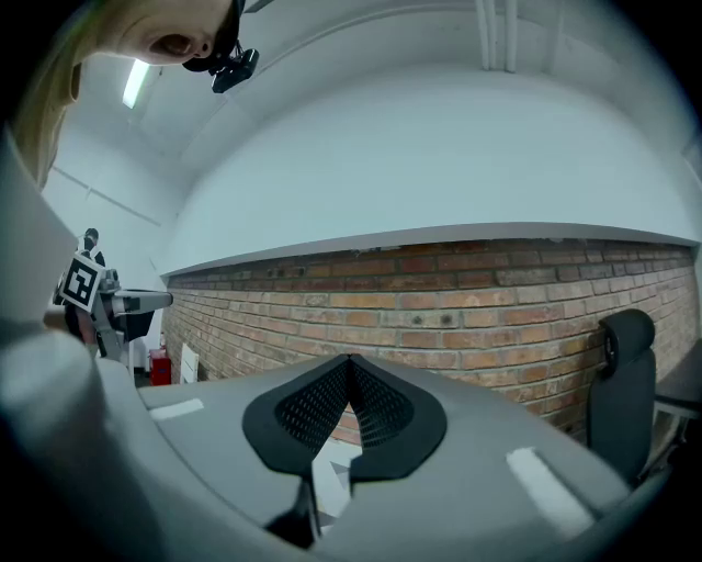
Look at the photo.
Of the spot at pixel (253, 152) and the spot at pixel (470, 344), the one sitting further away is the spot at pixel (253, 152).
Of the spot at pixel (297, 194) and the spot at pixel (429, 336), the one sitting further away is the spot at pixel (297, 194).
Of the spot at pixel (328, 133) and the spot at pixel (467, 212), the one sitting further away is the spot at pixel (328, 133).
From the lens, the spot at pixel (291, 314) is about 63.1 centimetres away.
